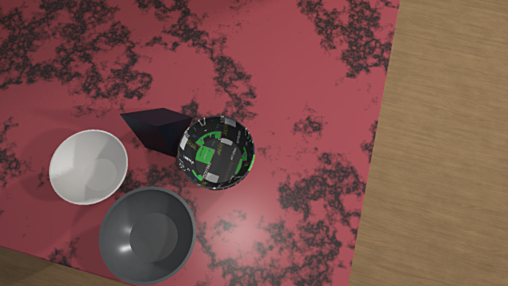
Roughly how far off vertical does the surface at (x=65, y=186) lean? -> 31 degrees
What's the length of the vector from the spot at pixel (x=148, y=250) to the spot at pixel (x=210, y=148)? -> 171 millimetres
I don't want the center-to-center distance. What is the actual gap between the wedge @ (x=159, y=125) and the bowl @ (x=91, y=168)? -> 22 millimetres
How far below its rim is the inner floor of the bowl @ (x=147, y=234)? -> 34 millimetres
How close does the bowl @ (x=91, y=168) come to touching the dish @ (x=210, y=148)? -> 68 millimetres
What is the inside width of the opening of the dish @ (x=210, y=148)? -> 104 millimetres
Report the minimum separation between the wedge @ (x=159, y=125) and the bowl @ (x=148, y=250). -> 55 millimetres
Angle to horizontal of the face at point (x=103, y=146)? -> 56 degrees
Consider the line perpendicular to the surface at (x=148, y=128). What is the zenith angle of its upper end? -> 90 degrees
